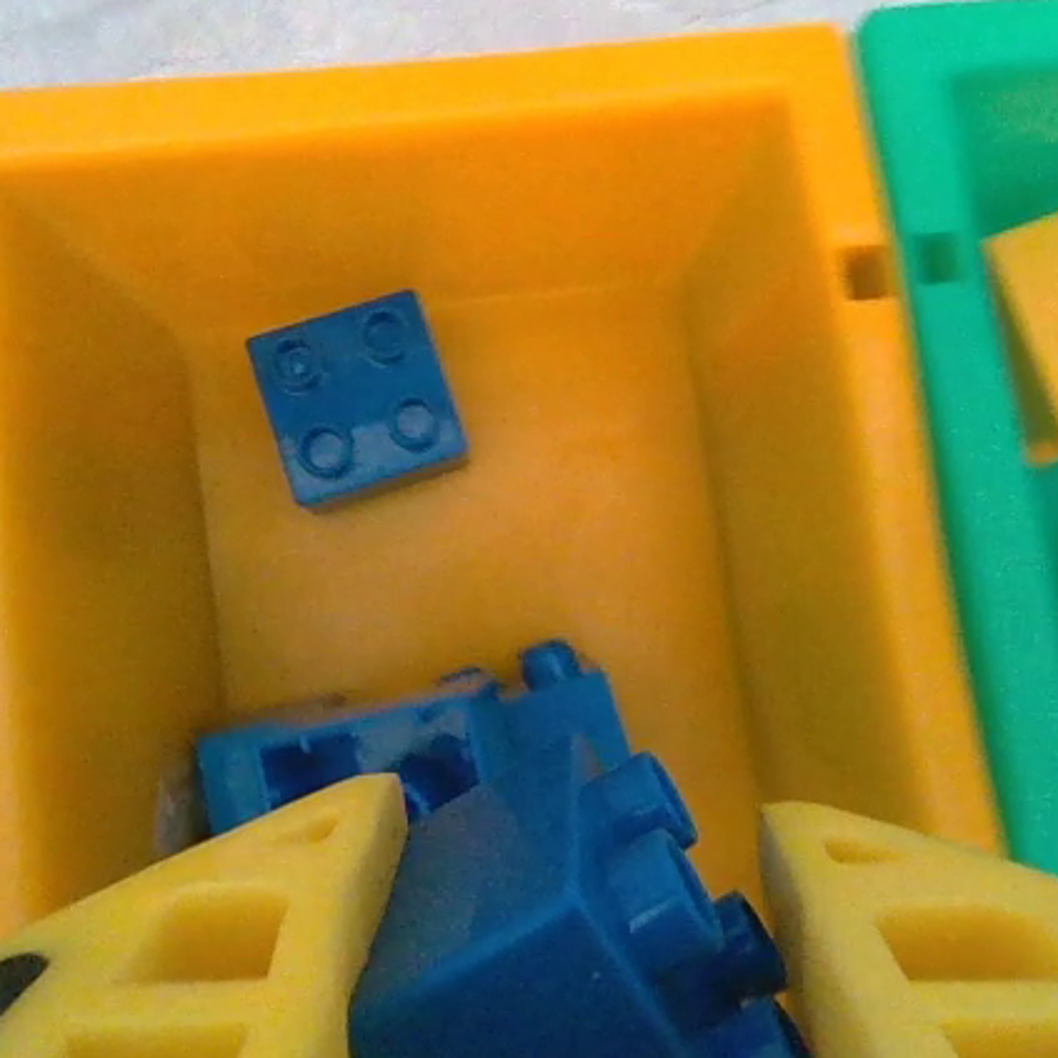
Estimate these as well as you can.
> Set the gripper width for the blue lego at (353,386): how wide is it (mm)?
roughly 31 millimetres
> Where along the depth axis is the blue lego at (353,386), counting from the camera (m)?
The camera is 0.171 metres from the blue lego at (353,386).
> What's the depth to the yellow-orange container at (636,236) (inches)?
About 6.7 inches from the camera.
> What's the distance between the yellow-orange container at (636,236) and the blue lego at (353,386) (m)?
Looks like 0.055 metres.
